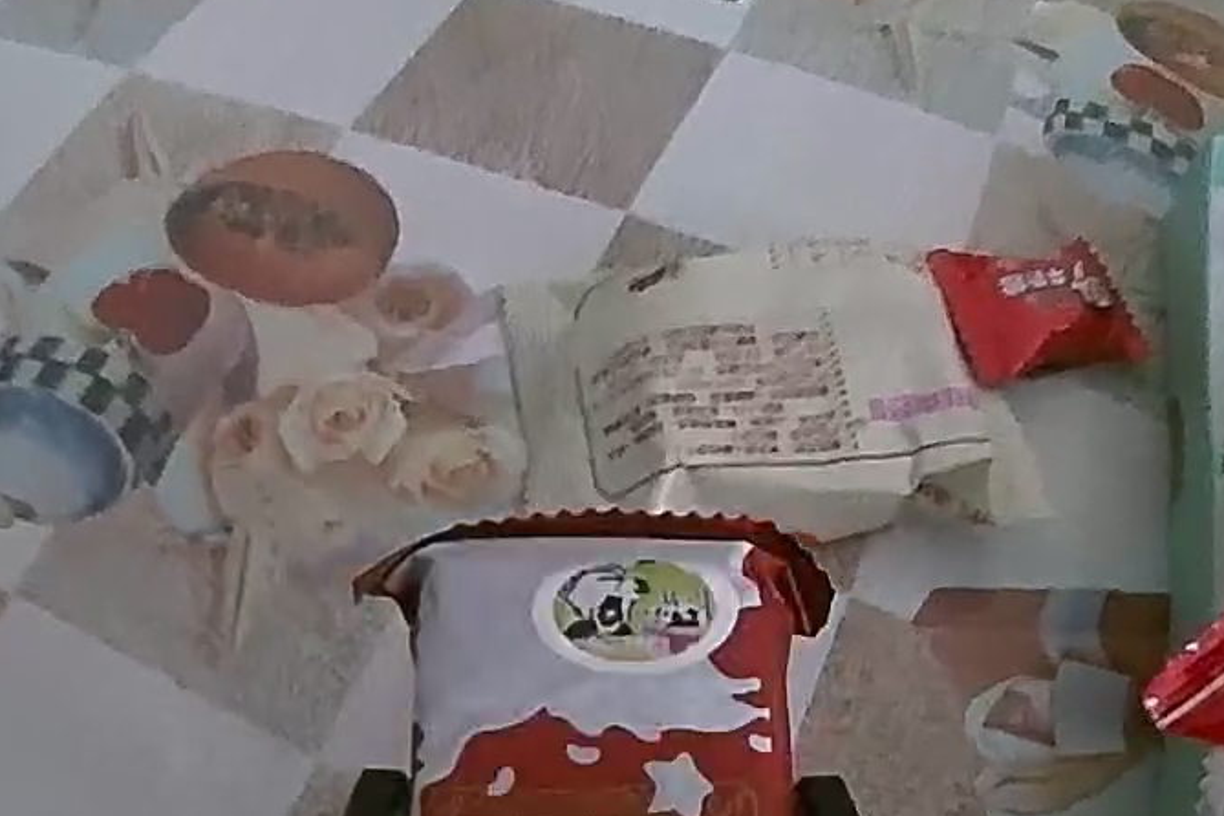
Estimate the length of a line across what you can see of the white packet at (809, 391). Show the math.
Real size ≈ 7.8 cm
Edge pixels: (523, 422), (970, 374)
Apparent size = sqrt((970 - 523)^2 + (422 - 374)^2) = 450 px
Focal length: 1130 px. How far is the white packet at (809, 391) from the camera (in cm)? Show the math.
Distance from the camera = focal length * real size / apparent size = 1130 * 7.8 / 450 = 19.6 cm
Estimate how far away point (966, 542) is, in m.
0.190
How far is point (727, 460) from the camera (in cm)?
17.6
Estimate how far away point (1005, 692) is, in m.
0.177
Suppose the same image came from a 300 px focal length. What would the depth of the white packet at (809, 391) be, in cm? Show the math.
Distance from the camera = focal length * real size / apparent size = 300 * 7.8 / 450 = 5.2 cm
